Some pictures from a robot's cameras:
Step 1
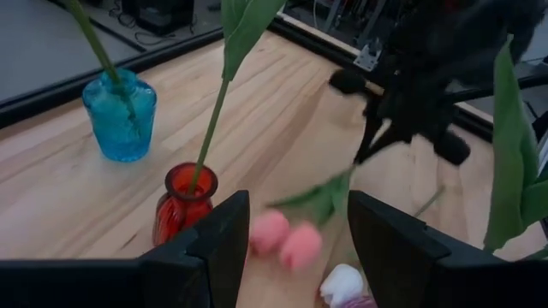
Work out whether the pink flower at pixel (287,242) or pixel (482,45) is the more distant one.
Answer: pink flower at pixel (287,242)
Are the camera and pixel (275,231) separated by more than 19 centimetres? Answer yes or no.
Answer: Yes
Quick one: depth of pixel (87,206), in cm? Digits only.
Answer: 28.3
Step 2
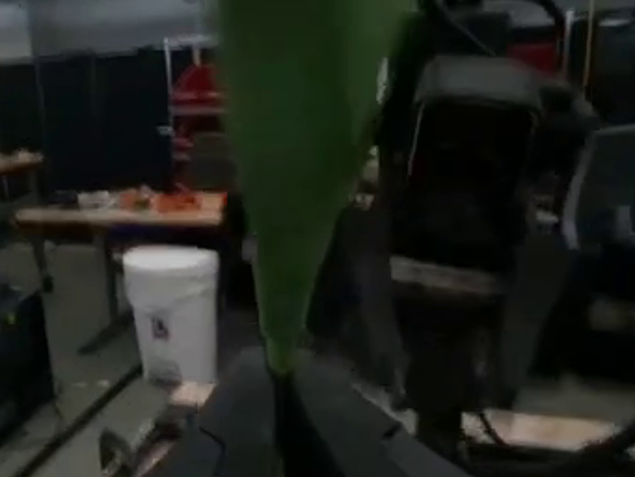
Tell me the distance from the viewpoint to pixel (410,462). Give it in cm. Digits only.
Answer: 6.6
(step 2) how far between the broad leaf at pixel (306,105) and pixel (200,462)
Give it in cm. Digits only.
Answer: 5.1
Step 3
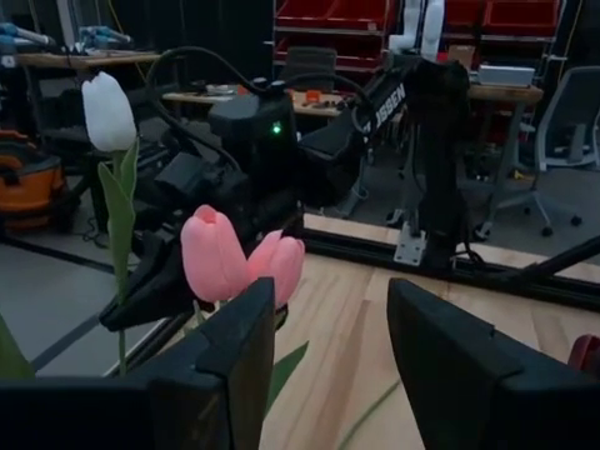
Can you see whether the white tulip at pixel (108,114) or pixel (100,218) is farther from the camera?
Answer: pixel (100,218)
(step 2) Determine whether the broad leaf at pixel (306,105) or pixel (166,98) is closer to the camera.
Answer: broad leaf at pixel (306,105)
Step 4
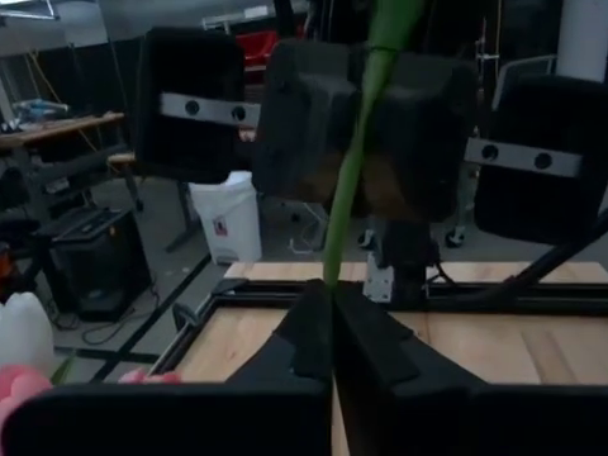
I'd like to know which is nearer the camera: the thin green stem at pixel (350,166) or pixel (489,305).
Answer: thin green stem at pixel (350,166)
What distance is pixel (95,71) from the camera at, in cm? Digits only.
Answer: 394.5
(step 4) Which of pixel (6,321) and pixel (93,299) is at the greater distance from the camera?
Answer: pixel (93,299)
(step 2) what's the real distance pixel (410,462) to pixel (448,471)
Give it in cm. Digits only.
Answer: 0.4
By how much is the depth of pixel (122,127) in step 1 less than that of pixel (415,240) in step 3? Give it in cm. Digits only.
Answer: 55.8
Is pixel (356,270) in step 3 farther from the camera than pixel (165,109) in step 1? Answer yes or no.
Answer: Yes
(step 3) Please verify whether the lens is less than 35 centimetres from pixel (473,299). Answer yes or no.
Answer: No
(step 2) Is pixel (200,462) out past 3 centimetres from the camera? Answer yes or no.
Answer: Yes
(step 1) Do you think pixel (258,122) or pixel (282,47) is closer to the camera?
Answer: pixel (258,122)
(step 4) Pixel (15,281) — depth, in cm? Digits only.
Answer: 234.6
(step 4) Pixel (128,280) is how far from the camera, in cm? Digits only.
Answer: 241.4
